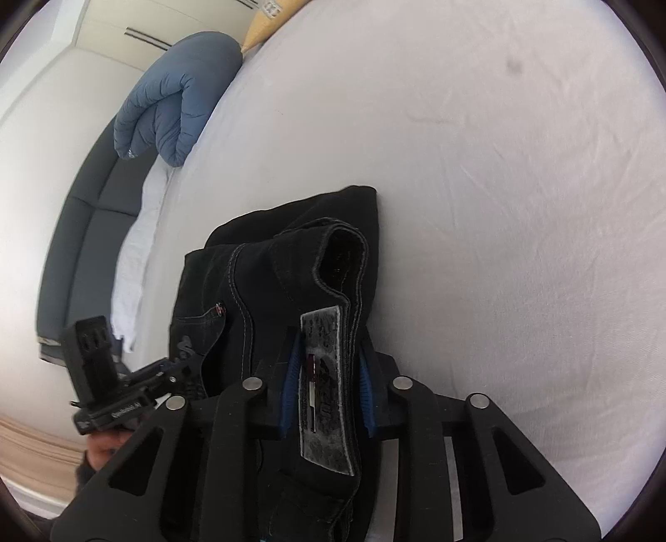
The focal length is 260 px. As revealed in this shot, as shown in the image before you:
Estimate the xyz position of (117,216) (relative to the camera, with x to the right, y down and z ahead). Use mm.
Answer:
(-1506, -399, 1328)

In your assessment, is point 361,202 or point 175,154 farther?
point 175,154

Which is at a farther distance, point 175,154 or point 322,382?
point 175,154

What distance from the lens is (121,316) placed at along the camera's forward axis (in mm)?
995

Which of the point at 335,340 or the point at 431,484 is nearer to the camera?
the point at 431,484

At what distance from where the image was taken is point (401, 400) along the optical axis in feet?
0.242

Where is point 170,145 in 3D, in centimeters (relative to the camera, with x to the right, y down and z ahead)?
(-61.4, -49.0, 76.6)

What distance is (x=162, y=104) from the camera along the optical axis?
0.643 m

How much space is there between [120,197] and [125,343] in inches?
42.40

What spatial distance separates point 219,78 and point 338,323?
4.115 feet

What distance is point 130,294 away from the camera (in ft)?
3.298

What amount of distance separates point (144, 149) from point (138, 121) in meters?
0.163

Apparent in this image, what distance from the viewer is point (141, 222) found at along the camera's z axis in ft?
3.814

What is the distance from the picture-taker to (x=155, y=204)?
1.172m

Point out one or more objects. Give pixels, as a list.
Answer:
- rolled blue duvet (179, 104)

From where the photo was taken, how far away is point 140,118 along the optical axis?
0.675 m

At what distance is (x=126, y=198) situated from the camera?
4.552 feet

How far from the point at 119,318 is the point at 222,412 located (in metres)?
1.436
